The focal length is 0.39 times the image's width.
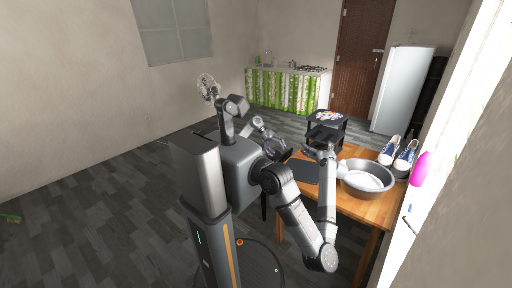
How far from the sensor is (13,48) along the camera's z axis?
2.144 metres

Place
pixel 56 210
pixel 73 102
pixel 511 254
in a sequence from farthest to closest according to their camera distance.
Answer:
pixel 73 102
pixel 56 210
pixel 511 254

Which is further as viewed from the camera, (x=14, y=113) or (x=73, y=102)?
(x=73, y=102)

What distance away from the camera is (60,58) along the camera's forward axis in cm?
242.8

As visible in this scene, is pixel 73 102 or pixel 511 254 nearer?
pixel 511 254

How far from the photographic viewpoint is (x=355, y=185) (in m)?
1.177

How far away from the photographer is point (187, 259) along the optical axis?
174.6 centimetres

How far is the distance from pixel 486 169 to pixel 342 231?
1995 mm

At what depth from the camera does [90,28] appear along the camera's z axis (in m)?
2.551

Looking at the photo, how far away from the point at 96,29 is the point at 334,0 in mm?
3585

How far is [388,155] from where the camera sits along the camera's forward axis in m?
1.361

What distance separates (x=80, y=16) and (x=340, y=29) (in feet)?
12.324

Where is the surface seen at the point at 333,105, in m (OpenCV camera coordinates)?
(1.592, -0.791, 4.322)

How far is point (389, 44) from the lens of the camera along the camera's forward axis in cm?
333.0

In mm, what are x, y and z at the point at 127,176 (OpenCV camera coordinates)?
(-1680, 425, 2750)

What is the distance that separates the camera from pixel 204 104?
4.196 m

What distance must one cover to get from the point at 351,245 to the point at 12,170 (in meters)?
3.685

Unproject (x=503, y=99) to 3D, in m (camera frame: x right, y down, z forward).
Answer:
(0.240, -0.043, 0.204)

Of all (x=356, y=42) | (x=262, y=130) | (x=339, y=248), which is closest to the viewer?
(x=262, y=130)

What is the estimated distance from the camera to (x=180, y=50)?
355.2 cm

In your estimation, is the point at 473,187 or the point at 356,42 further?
the point at 356,42

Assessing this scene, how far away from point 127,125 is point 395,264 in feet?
11.603

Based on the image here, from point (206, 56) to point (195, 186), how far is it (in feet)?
12.224
